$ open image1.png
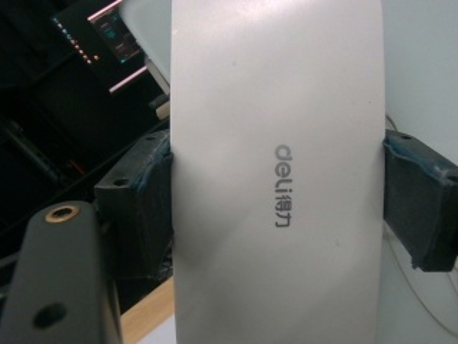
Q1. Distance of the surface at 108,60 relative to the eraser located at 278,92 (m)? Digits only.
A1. 1.524

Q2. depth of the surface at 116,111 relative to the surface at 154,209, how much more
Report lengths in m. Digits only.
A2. 1.564

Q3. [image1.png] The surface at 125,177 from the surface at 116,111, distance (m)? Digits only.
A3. 1.690

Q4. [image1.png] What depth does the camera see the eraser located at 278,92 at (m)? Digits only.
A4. 0.096

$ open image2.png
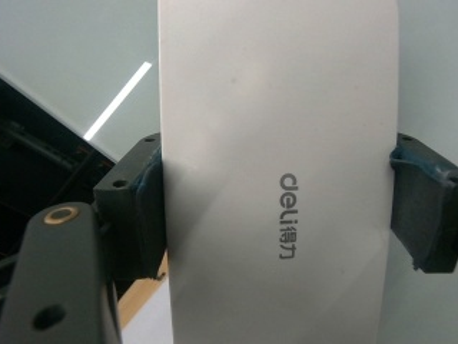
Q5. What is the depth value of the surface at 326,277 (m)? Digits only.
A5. 0.097

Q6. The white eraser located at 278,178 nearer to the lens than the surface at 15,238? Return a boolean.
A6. True

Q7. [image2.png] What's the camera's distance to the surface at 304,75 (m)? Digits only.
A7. 0.090

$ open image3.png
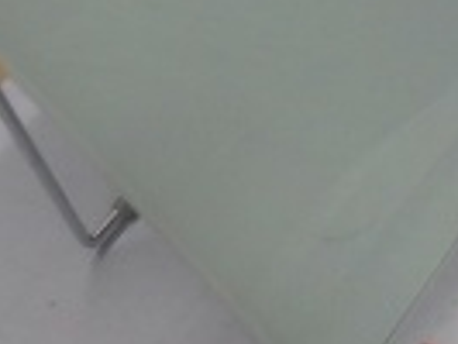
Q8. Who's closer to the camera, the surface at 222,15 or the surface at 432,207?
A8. surface at 222,15

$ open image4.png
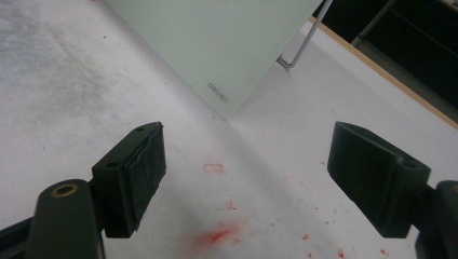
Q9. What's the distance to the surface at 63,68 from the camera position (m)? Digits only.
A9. 0.167

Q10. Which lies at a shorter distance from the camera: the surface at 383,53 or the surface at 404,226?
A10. surface at 404,226

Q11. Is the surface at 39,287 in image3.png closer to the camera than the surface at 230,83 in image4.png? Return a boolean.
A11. False

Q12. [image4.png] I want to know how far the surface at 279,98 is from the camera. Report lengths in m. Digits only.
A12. 0.236

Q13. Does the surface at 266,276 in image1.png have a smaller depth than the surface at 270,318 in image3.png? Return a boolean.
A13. True

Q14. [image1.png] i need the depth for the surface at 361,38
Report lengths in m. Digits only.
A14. 0.094

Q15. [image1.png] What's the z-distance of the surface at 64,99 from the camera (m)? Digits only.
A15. 1.645

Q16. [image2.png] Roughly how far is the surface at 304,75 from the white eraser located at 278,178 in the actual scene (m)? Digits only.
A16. 0.032

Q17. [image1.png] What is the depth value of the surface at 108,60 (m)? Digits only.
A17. 1.437

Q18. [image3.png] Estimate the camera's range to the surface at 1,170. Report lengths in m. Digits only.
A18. 0.381

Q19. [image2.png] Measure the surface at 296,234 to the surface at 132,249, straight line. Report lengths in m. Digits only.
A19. 0.047

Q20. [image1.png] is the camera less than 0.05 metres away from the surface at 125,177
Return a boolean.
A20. False

